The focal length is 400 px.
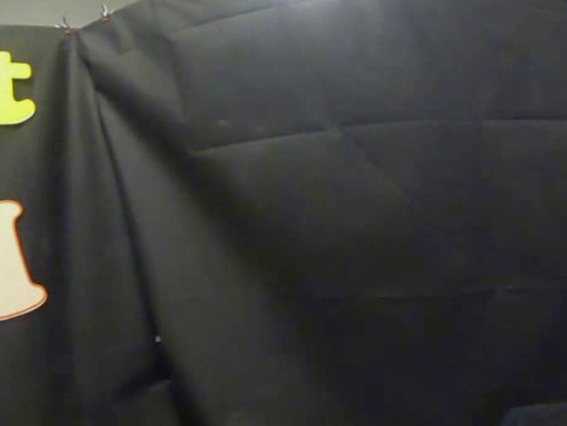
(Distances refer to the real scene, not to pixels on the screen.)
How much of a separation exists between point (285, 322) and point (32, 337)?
0.589 metres

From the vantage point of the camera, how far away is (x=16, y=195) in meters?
0.765

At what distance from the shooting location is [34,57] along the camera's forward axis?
0.915 meters

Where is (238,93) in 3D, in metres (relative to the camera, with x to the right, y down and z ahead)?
(-0.077, -0.301, 0.838)

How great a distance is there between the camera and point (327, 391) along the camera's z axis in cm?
74.8

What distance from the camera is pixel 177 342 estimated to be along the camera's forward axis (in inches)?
32.50

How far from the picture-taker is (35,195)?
80.6 centimetres

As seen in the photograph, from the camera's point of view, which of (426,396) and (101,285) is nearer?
(426,396)

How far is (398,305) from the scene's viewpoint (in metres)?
0.726

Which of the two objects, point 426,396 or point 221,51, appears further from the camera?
point 221,51

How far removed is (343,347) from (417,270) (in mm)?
228

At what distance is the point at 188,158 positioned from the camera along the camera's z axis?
85.9 centimetres

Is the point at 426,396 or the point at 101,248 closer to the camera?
the point at 426,396

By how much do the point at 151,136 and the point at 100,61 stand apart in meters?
0.340

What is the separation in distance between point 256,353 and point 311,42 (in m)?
0.773

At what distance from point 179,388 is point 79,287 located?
1.258 feet

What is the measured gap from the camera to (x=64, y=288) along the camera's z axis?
31.95 inches

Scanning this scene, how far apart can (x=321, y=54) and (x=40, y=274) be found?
0.862m

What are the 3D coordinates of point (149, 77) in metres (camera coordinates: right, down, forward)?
(-0.298, -0.402, 0.903)

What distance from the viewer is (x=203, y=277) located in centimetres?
82.8

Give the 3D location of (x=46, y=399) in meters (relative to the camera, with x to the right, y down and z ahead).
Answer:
(-0.539, 0.505, 0.692)
